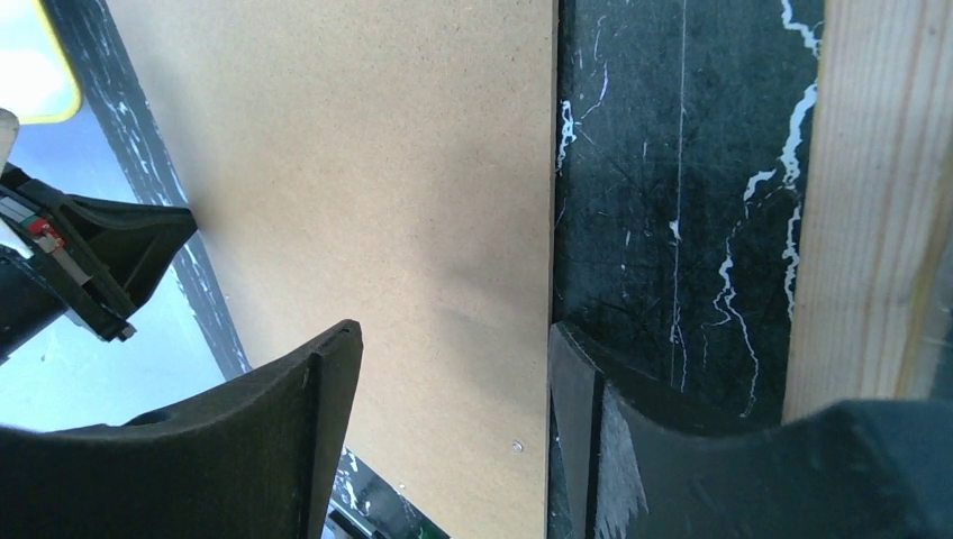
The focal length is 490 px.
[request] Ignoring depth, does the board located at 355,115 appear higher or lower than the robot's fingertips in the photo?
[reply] higher
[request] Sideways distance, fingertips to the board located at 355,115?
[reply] left 3 cm
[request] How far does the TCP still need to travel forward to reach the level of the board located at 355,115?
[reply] 7 cm
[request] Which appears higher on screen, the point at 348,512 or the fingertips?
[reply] the fingertips
